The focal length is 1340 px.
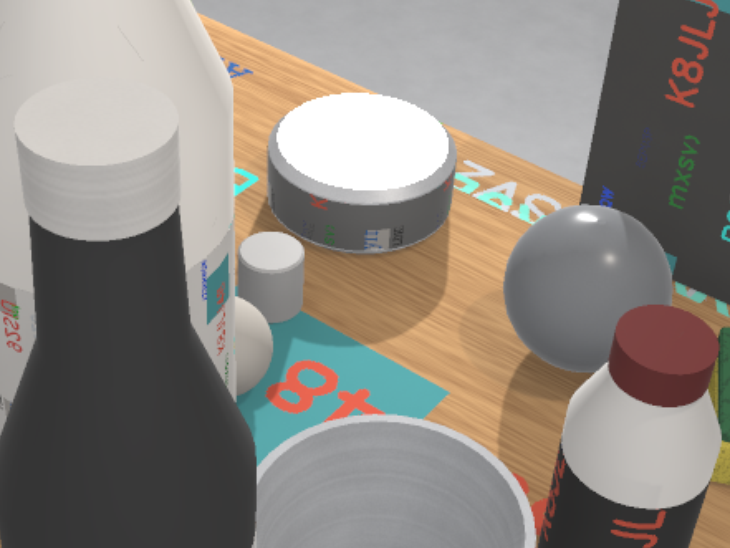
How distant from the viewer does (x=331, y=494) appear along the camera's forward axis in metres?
0.421

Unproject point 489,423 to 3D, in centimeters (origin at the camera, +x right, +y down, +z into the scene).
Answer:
(4.8, 5.8, 51.9)

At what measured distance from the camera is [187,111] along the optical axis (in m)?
0.322

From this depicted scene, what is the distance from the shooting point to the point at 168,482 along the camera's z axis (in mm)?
285

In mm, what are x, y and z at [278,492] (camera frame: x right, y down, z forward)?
(-26, 65, 403)

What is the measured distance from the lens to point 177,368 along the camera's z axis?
0.921 ft

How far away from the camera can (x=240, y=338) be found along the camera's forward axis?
0.497 meters

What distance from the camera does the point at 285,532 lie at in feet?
1.352

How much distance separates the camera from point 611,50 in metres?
0.549

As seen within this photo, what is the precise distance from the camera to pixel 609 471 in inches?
15.50

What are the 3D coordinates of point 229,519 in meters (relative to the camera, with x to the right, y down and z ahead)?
(-0.030, 0.054, 0.299)

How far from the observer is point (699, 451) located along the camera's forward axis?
1.289ft
